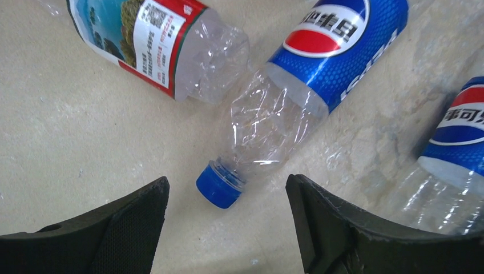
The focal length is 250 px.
Query: Assuming camera axes x forward, y right, z down, what's the position vector of the bottle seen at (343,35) with respect to the gripper fingertips, in centimetres?
Result: -1.0, 6.4, -8.3
